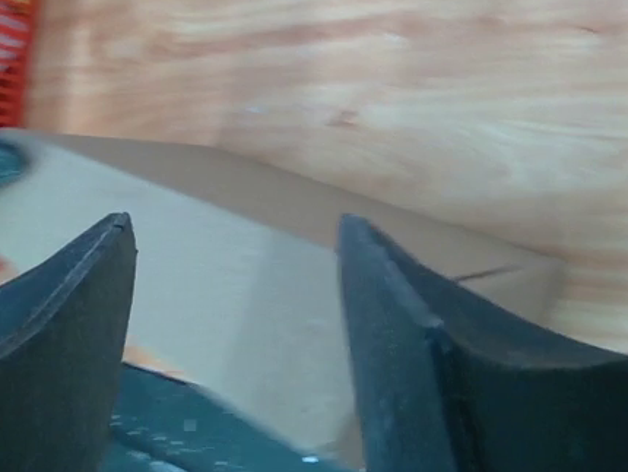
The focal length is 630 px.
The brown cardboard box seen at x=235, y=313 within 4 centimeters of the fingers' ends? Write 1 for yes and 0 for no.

0

